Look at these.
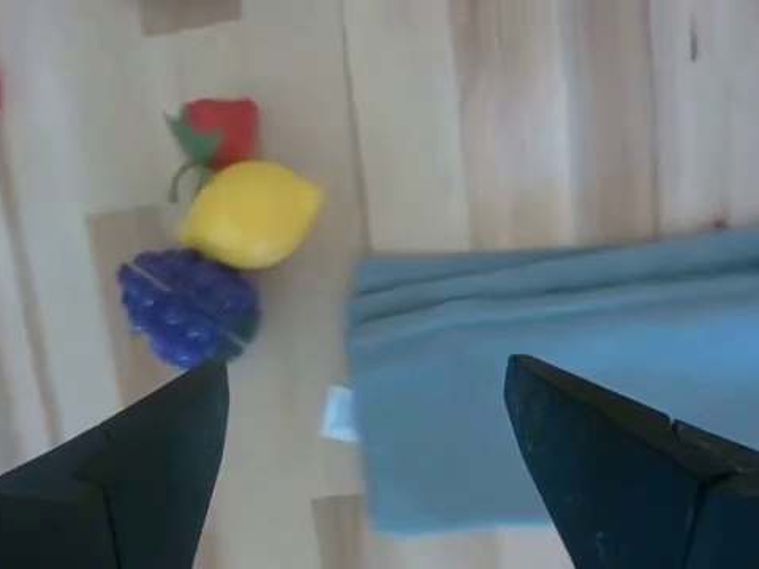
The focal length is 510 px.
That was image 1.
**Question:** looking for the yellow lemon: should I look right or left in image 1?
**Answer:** left

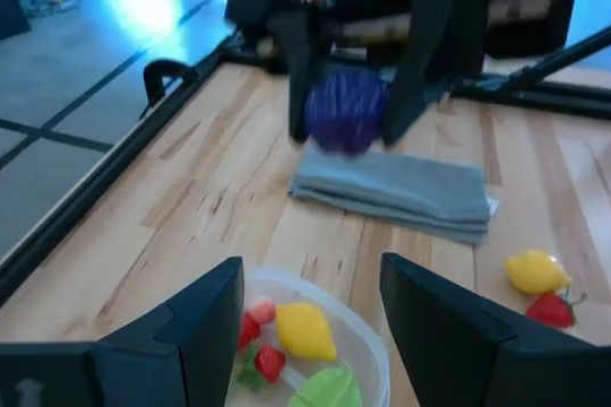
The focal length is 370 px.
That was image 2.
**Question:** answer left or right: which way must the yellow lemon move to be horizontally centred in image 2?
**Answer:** left

